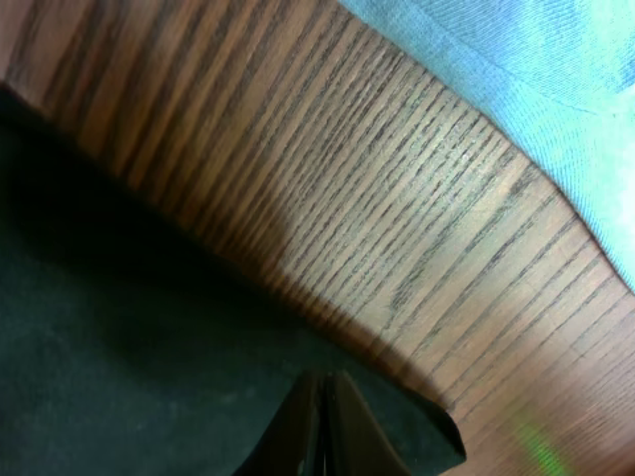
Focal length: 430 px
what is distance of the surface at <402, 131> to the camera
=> ~0.097 m
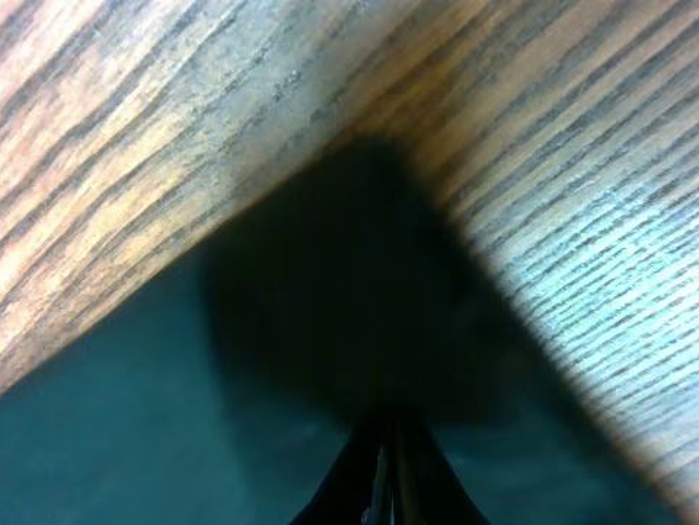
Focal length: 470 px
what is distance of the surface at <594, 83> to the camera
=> ~0.072 m
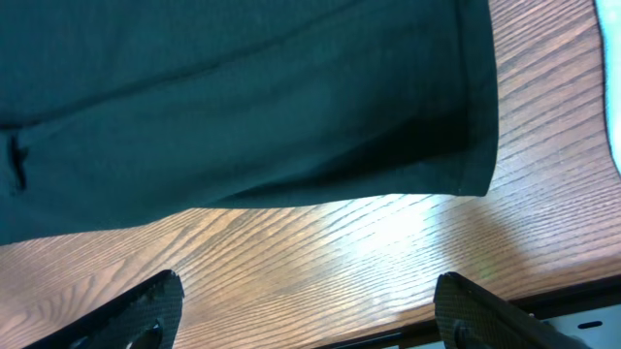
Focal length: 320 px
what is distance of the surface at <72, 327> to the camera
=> ~0.060 m
